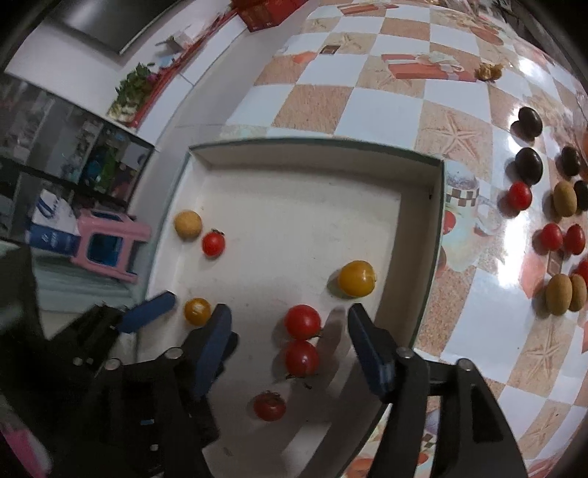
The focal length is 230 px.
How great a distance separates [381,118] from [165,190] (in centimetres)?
135.5

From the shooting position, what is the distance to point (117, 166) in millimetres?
1137

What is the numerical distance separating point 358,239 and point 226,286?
10.8 cm

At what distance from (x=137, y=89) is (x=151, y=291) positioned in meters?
1.749

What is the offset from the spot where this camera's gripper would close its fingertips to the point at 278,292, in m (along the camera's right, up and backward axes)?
(-0.008, 0.008, -0.028)

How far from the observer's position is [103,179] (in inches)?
42.73

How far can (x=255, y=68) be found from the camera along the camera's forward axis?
42.82 inches

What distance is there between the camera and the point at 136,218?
1.296 m

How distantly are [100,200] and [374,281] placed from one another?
5.546 ft

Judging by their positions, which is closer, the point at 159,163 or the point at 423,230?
the point at 423,230

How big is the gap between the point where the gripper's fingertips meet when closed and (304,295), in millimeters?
23

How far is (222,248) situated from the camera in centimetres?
17.7

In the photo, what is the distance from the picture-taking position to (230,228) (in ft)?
0.611

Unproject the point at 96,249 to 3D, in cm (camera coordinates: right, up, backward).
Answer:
(-119.6, 0.9, -103.6)

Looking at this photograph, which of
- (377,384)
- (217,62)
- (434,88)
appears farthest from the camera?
(217,62)

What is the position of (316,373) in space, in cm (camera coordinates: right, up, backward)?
(1.9, -8.1, -13.5)

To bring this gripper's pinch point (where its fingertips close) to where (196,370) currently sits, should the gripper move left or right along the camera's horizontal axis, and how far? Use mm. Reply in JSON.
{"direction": "left", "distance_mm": 34}

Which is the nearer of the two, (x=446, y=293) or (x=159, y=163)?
(x=446, y=293)

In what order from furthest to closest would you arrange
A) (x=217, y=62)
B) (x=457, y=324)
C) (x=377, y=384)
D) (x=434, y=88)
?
(x=217, y=62) → (x=434, y=88) → (x=457, y=324) → (x=377, y=384)

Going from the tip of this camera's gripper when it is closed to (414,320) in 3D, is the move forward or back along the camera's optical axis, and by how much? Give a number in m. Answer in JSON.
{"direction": "back", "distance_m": 0.034}

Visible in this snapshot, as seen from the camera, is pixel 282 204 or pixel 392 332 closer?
pixel 392 332

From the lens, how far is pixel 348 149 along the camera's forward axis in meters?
0.126

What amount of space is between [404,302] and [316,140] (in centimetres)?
11.6

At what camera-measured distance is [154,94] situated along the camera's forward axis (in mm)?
1073

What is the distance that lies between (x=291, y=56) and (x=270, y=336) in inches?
12.27

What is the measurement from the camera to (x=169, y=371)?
6.3 cm

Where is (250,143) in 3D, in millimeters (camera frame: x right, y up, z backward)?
(-29, 82, -157)
